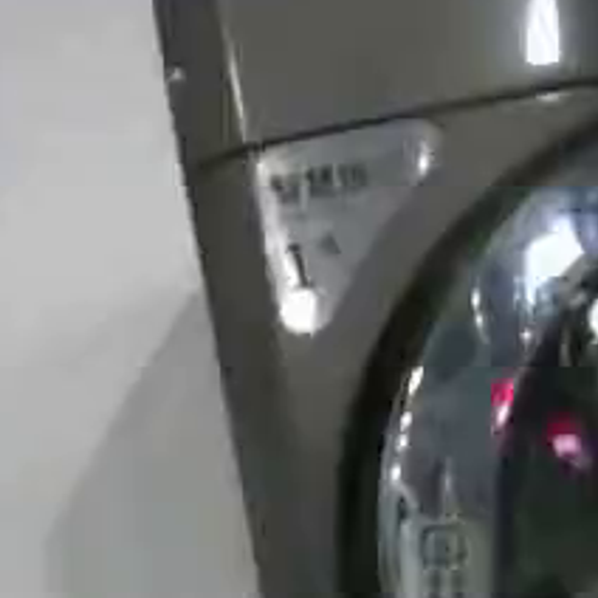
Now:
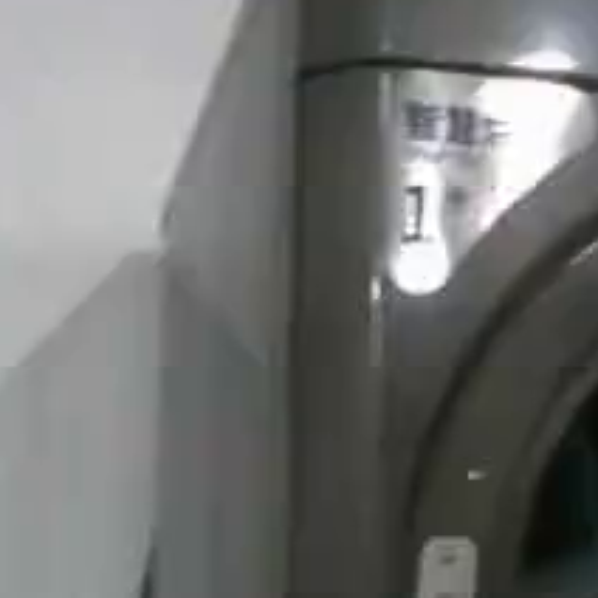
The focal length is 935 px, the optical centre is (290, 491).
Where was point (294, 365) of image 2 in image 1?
[230, 414]
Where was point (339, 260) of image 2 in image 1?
[248, 318]
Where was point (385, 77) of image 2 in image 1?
[249, 162]
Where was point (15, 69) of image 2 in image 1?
[58, 161]
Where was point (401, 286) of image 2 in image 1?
[295, 328]
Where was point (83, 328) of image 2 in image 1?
[162, 371]
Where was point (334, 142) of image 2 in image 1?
[221, 226]
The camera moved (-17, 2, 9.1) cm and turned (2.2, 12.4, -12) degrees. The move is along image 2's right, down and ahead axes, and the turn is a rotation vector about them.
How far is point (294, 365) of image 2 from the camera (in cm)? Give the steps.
Same point in image 1: (230, 414)
Lens distortion: small
Corrected for the turn = (230, 414) rotated by (-2.2, -12.4, 12) degrees = (37, 415)
Disparity in x = 37 - 294 = -257 px
Pixels from centre = 37 - 290 = -253 px
Depth = (focal length * move right - pixels from centre * move ahead) / disparity = (935 * (-17) - (-253) * 9.1) / (-257) = (-15895 - (-2302.3)) / (-257) = -13592.7 / (-257) = 52.9 cm
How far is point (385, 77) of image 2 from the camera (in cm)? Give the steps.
Same point in image 1: (249, 162)
Lens distortion: small
Corrected for the turn = (249, 162) rotated by (-2.2, -12.4, 12) degrees = (112, 171)
Disparity in x = 112 - 385 = -273 px
Pixels from centre = 112 - 290 = -178 px
Depth = (focal length * move right - pixels from centre * move ahead) / disparity = (935 * (-17) - (-178) * 9.1) / (-273) = (-15895 - (-1619.8)) / (-273) = -14275.2 / (-273) = 52.3 cm
